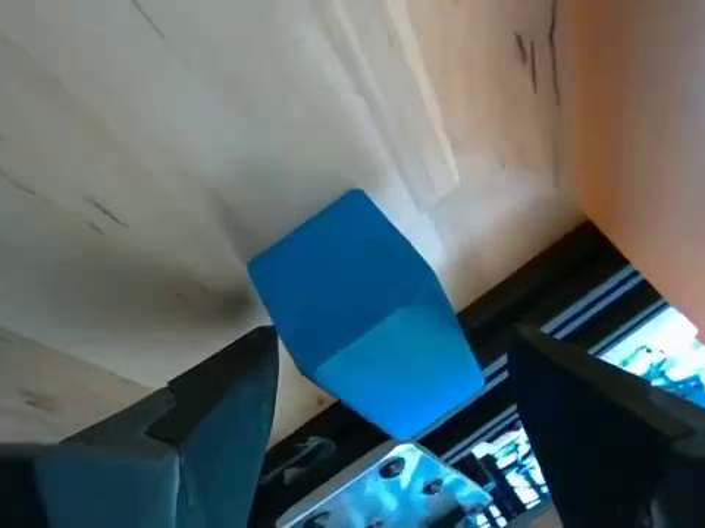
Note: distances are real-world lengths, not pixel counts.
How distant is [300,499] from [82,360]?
0.291ft

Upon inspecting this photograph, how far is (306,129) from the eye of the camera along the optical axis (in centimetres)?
8.1

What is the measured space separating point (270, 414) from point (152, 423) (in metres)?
0.04

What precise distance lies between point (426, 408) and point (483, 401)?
7.3 centimetres

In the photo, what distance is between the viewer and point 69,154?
65 mm

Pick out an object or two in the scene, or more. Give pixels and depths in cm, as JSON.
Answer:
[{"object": "blue block", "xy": [369, 314], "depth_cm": 8.5}]

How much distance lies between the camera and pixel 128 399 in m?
0.10

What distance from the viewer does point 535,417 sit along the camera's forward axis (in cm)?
9.4

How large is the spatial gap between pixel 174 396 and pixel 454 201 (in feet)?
0.25

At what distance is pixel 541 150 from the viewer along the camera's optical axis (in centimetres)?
11.8

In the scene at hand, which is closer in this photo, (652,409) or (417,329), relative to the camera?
(652,409)

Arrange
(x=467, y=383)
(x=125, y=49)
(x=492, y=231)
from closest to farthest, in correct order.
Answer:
(x=125, y=49)
(x=467, y=383)
(x=492, y=231)

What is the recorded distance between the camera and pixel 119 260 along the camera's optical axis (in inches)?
3.16

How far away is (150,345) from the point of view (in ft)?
0.32

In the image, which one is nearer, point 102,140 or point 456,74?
point 102,140

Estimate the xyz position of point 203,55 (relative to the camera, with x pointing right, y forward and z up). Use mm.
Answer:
(-20, 65, 29)

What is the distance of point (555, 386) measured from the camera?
85 mm

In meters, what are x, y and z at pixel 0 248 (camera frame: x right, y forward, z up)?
(-0.052, 0.069, 0.002)
